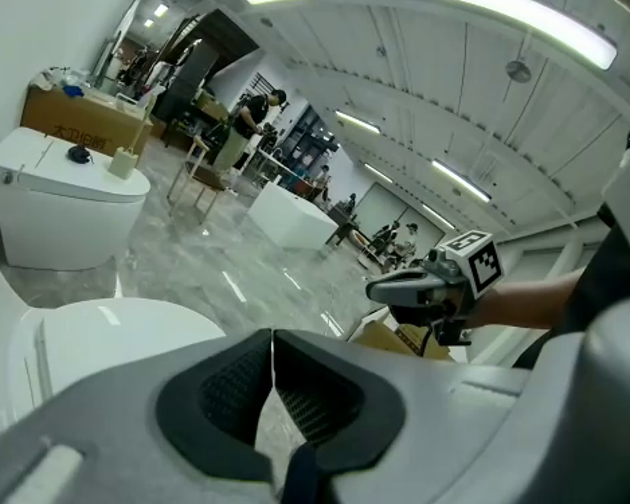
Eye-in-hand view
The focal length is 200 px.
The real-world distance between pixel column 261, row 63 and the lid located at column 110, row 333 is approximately 5.35 m.
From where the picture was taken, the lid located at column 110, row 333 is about 0.31 m away.
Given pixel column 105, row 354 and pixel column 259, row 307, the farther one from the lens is pixel column 259, row 307.
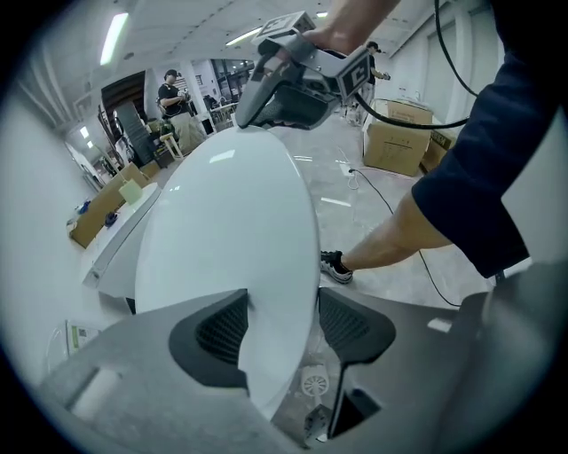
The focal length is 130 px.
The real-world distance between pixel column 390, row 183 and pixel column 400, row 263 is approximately 0.81 m.
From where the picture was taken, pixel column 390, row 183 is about 1.03 m away.
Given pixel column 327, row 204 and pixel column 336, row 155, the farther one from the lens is pixel column 336, row 155.
